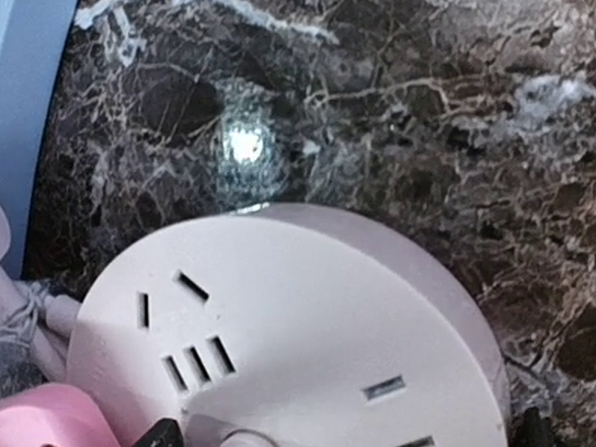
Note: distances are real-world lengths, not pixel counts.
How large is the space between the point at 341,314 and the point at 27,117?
0.405ft

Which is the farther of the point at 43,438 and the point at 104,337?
the point at 104,337

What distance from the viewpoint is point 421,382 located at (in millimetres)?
83

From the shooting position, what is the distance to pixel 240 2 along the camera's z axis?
126 mm

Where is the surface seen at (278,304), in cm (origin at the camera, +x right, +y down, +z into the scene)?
(-0.4, 1.4, 9.1)

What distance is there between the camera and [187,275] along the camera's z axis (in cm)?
9.8

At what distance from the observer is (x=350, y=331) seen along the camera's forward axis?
8.7cm

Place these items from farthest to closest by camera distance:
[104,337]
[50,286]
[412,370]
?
[50,286] → [104,337] → [412,370]

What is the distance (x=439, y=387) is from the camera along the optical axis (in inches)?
3.25

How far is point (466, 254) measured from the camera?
0.351 ft

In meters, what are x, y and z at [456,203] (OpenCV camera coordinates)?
(0.034, -0.004, 0.107)

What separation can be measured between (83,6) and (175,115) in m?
0.058

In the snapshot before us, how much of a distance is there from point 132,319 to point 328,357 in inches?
1.68

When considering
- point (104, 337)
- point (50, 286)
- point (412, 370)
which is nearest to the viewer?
point (412, 370)

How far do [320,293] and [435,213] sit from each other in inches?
1.42

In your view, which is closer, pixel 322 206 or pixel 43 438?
pixel 43 438

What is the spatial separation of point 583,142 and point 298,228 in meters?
0.062

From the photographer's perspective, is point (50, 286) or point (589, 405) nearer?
point (589, 405)

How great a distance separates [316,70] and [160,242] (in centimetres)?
5.4

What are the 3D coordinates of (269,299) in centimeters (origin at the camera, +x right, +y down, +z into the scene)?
(-0.5, 1.4, 9.2)

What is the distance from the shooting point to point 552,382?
0.101 m

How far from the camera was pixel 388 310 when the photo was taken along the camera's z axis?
3.32 inches

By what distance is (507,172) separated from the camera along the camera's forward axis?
10.2 centimetres
